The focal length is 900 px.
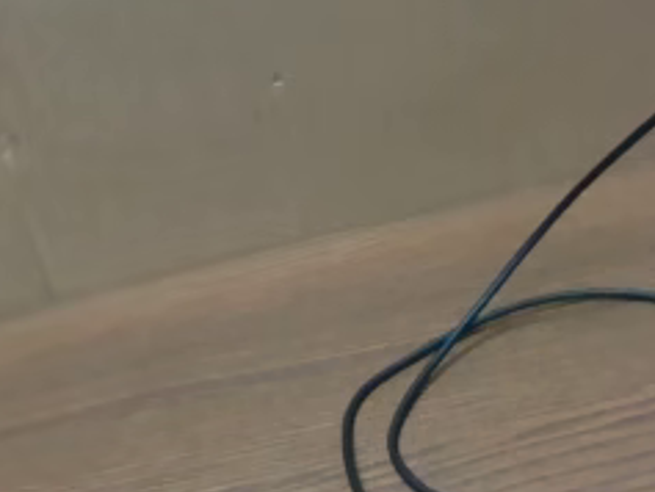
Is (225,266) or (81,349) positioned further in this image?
(225,266)

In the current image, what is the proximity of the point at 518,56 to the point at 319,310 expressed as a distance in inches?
8.68

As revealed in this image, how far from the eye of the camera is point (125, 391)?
0.51 meters

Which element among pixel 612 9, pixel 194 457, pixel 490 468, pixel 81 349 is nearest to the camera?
pixel 490 468

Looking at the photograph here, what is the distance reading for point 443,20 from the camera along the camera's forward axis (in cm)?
59.9

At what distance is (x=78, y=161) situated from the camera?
61.2 centimetres

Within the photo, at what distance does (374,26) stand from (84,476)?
339 millimetres

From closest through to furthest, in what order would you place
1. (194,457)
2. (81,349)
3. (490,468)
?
(490,468)
(194,457)
(81,349)

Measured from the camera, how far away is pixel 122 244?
637 mm

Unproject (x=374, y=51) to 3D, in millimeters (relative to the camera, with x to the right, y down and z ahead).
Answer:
(29, -128, 602)

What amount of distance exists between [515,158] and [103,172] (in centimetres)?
28.6

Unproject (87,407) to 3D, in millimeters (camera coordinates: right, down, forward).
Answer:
(-138, 93, 500)

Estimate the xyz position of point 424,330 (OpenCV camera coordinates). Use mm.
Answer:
(52, 47, 499)

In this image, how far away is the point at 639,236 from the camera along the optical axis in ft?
1.79

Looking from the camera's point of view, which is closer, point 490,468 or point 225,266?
point 490,468

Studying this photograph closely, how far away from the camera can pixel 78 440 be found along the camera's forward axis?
47.2 centimetres

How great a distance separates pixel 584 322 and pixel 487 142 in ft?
0.64

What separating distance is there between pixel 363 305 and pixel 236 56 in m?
0.19

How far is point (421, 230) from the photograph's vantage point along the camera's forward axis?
0.62 m

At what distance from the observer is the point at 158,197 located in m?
0.63

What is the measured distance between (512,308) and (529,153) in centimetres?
17.4

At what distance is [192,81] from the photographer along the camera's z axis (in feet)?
1.96

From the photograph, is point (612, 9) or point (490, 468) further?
point (612, 9)
